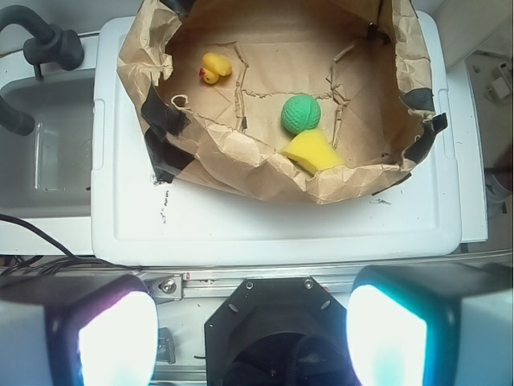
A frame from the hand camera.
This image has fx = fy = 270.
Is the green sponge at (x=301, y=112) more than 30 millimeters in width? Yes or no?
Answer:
yes
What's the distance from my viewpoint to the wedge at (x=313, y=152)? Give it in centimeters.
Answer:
26.2 centimeters
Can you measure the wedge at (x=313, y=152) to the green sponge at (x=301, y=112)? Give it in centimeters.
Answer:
4.2 centimeters
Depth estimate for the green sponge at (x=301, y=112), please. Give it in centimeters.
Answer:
26.5 centimeters
